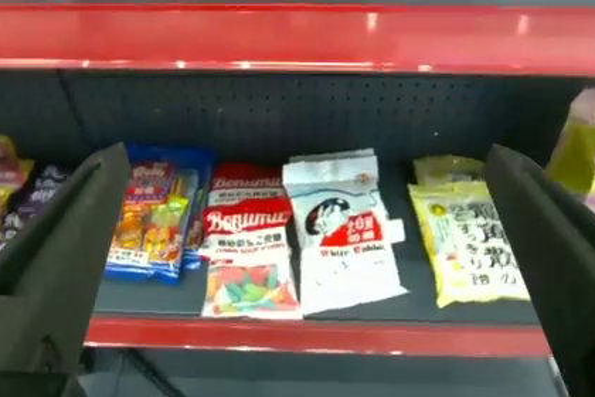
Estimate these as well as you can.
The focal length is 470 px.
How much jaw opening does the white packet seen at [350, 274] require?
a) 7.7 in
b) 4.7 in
b
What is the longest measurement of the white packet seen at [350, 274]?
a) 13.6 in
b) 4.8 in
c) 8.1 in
c
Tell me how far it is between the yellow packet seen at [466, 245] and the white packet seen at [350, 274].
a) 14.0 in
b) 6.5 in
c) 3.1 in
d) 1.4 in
b
